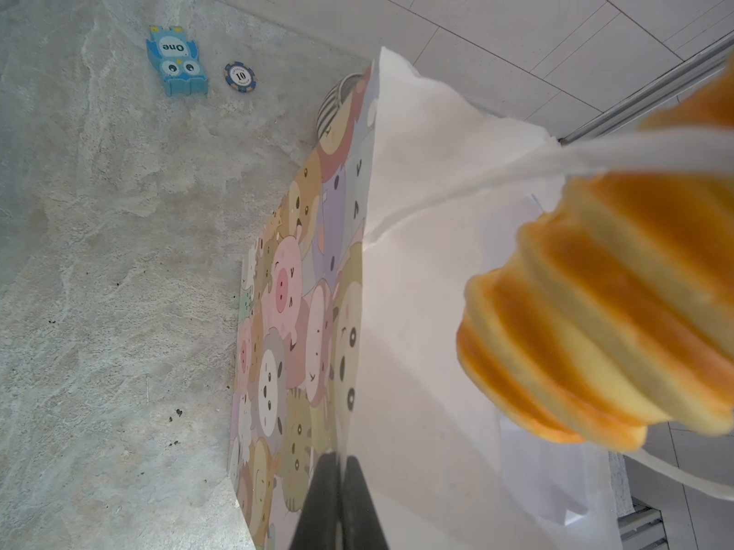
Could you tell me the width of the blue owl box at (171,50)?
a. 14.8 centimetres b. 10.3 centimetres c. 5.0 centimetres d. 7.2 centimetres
c. 5.0 centimetres
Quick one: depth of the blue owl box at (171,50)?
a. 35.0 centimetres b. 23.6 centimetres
a. 35.0 centimetres
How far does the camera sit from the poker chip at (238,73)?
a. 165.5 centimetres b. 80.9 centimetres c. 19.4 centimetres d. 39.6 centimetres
d. 39.6 centimetres
